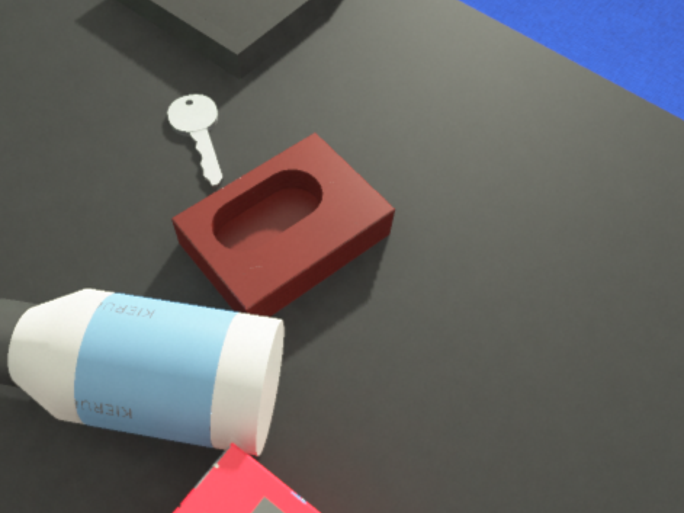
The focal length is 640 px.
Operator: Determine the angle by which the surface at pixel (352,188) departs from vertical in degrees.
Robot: 90 degrees
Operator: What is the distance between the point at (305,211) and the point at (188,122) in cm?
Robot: 7.8 centimeters
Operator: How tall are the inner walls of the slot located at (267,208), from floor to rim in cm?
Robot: 1.3 centimeters
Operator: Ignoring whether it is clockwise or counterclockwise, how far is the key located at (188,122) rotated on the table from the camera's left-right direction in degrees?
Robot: 61 degrees
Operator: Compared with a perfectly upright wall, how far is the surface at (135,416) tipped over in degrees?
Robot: 25 degrees
